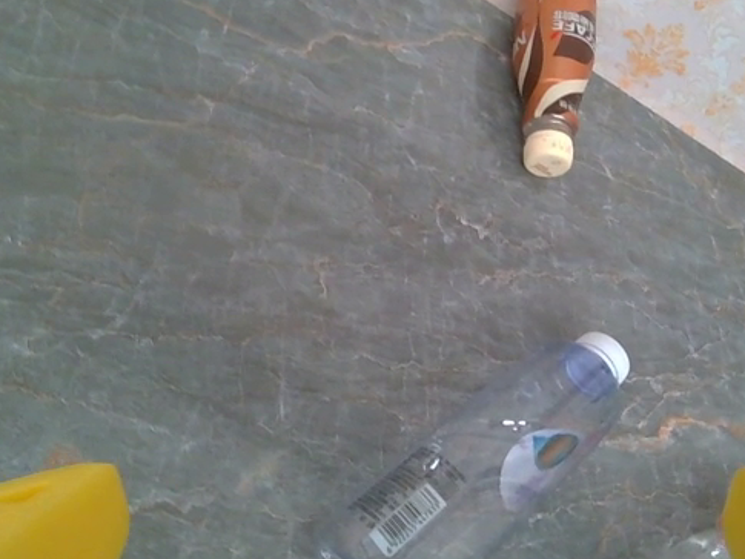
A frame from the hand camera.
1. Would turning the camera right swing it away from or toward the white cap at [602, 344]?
toward
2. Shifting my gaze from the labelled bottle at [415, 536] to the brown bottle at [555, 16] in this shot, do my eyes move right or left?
right
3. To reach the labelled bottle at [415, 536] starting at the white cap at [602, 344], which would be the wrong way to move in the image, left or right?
right
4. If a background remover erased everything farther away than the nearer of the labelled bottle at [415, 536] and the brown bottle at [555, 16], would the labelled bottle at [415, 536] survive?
yes
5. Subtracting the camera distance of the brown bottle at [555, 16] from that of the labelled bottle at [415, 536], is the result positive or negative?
negative
